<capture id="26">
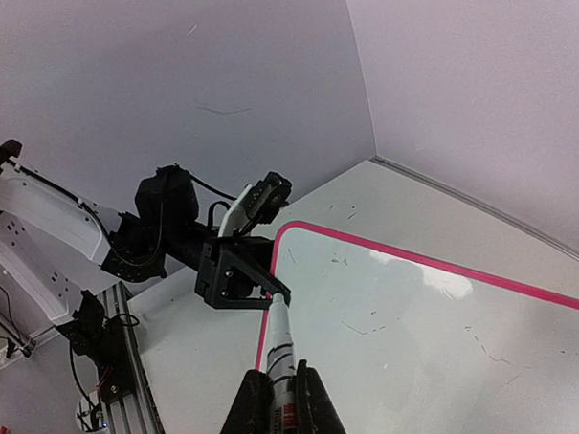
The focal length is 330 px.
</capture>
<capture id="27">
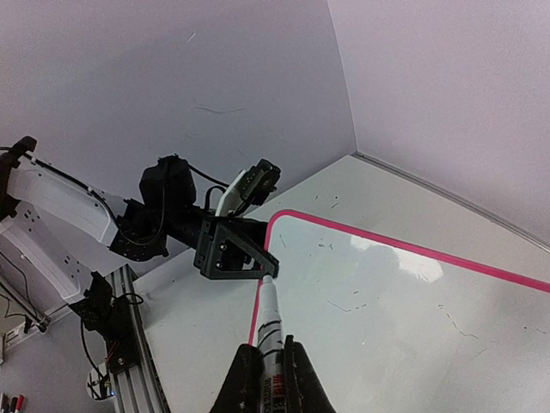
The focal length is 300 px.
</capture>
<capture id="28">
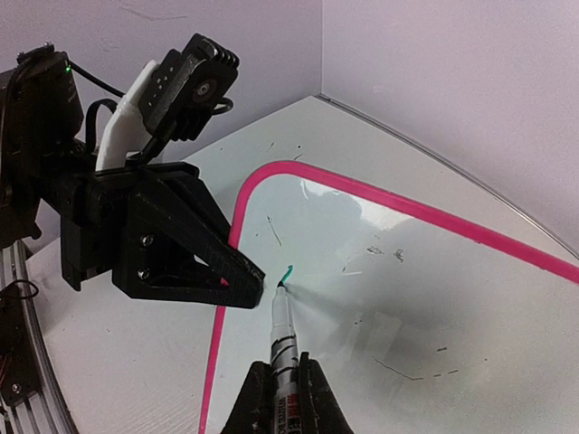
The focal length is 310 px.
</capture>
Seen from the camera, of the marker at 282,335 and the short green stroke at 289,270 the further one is the short green stroke.
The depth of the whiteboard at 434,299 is 11cm.
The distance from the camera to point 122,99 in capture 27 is 54cm.
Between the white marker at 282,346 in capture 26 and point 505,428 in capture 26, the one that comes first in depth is the white marker at 282,346 in capture 26.
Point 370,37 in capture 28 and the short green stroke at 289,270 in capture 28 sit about 59cm from each other.
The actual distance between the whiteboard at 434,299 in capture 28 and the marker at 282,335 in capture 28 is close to 6cm.
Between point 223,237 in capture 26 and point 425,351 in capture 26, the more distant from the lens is point 223,237 in capture 26.
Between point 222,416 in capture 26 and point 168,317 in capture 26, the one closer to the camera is point 222,416 in capture 26.
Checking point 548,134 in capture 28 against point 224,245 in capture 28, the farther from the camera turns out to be point 548,134 in capture 28.
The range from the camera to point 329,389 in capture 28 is 7cm.
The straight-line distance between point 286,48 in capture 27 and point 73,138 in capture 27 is 54cm.
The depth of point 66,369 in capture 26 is 53cm.
